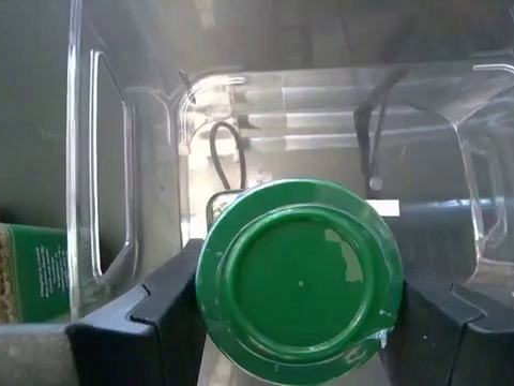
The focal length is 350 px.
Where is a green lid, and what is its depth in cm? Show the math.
Position in the image: (298, 280)
Edge pixels: (196, 282), (401, 282)
Span in pixels = 401 - 196 = 205 px
Actual span ≈ 4.5 cm
Distance = focal length · actual span / span in pixels = 350 · 4.5 / 205 = 7.7 cm
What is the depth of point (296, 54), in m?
0.21
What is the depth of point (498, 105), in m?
0.21
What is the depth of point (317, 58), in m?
0.21
